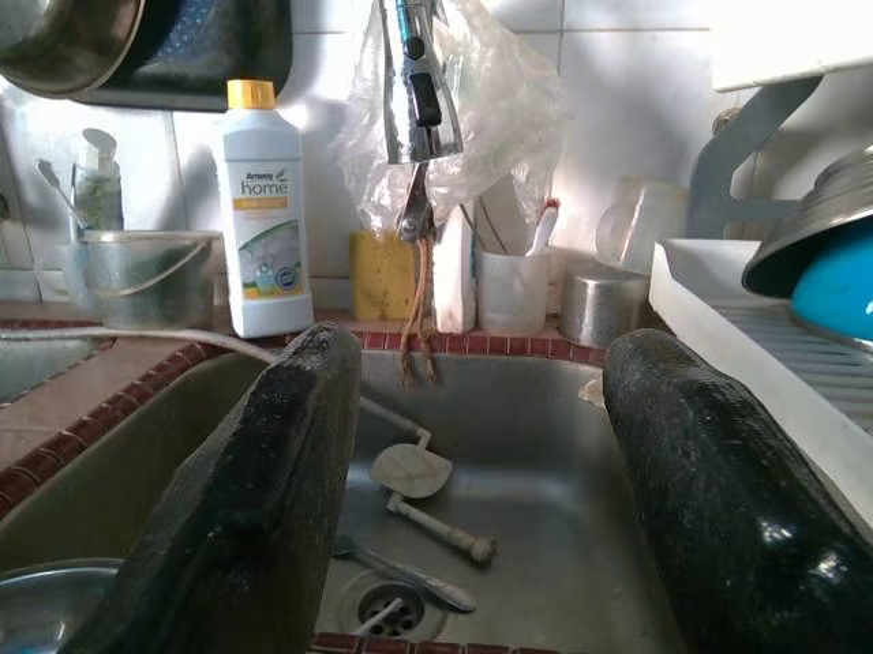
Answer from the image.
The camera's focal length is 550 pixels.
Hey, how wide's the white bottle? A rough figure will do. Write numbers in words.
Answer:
Seventy-two millimetres.
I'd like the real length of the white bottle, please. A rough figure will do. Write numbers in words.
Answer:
Two hundred thirty millimetres.
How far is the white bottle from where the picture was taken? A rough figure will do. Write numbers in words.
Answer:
Four hundred ninety-six millimetres.
